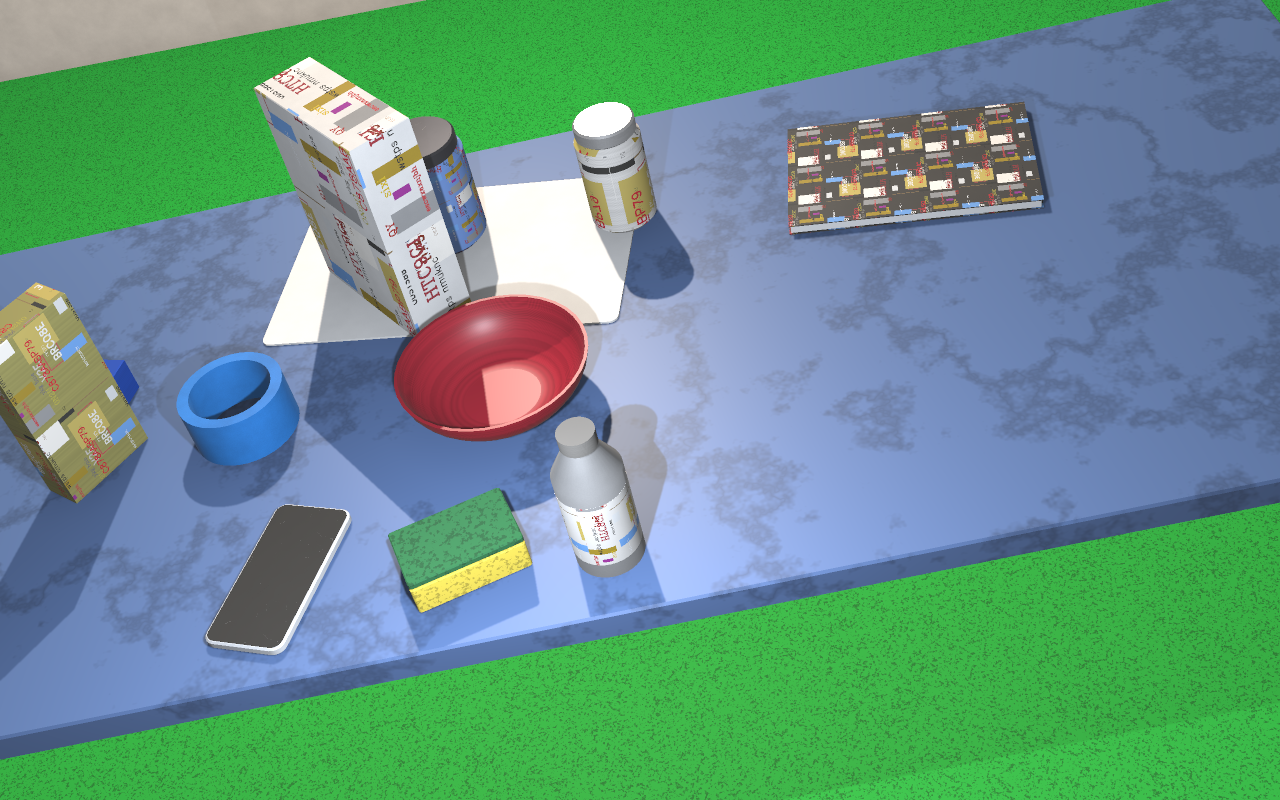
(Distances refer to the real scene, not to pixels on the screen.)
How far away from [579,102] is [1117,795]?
77.67 inches

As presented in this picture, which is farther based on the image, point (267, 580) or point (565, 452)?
point (267, 580)

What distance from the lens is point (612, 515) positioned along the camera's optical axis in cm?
115.9

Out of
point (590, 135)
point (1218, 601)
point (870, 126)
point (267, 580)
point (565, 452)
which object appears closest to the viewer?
point (565, 452)

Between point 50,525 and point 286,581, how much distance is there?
0.262 m

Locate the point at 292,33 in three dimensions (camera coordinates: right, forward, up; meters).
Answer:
(-0.870, 3.862, 0.917)

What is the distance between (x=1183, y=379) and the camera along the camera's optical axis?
1241 millimetres

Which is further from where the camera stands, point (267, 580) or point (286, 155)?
point (286, 155)

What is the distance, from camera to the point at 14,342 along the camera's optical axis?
1.276m

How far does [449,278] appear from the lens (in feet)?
4.699

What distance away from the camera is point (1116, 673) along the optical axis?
211.1 cm

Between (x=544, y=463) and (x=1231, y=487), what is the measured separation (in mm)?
545

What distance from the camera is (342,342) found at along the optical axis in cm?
147.3

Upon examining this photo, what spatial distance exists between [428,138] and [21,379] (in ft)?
1.423

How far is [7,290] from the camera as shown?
1641mm

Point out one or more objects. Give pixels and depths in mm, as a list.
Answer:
- book (912,169): 1487 mm

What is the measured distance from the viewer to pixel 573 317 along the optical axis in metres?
1.362

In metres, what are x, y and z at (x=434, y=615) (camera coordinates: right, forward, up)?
(-0.161, 1.208, -0.169)
